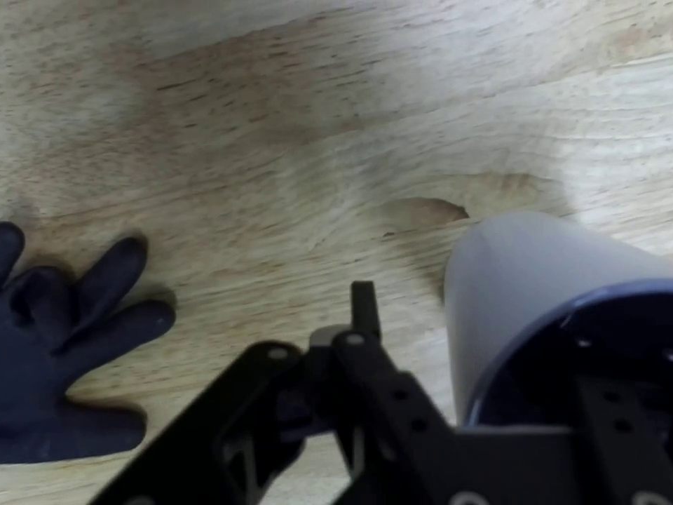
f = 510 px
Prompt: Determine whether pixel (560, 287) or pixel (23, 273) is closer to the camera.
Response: pixel (560, 287)

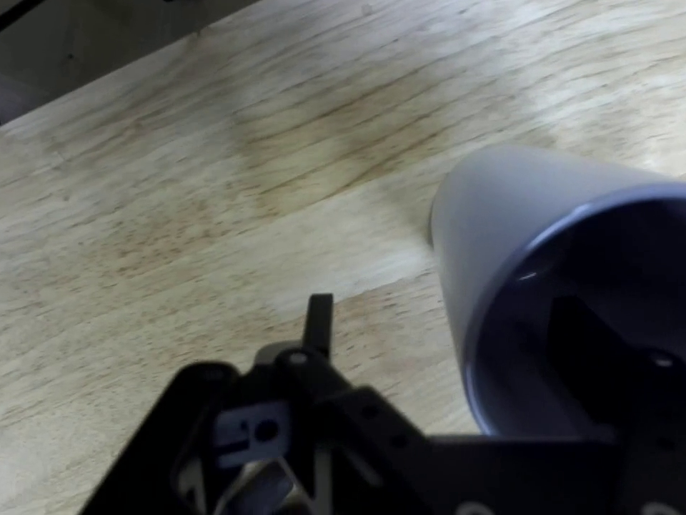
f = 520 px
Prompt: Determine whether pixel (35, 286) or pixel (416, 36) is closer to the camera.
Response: pixel (416, 36)

